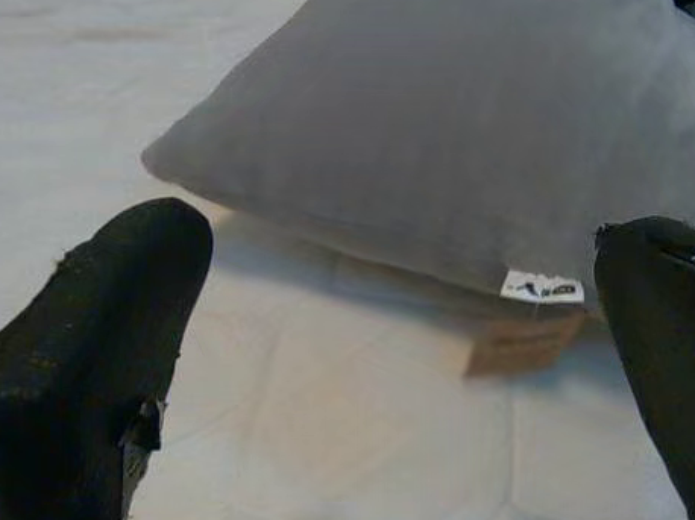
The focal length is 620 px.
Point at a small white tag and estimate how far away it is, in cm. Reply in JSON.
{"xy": [539, 288], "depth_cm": 22.4}
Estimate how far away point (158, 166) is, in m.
0.290
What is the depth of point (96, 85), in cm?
50.4
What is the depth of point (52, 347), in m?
0.062
